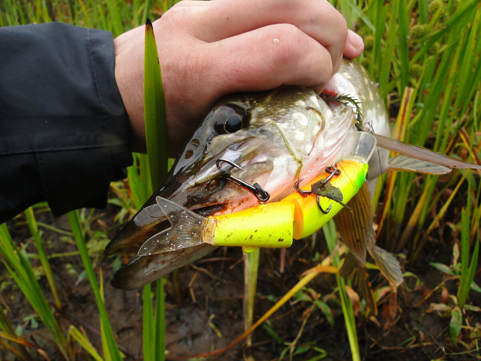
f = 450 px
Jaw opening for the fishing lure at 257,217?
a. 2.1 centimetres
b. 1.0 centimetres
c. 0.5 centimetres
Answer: a
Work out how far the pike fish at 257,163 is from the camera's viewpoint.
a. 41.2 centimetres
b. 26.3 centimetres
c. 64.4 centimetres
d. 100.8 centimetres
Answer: b
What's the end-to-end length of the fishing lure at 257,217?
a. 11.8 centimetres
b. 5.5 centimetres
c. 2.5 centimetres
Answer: a
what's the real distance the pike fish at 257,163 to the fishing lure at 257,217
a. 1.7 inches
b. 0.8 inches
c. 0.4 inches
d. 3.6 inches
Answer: a
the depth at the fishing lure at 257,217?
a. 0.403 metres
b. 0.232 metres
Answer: b
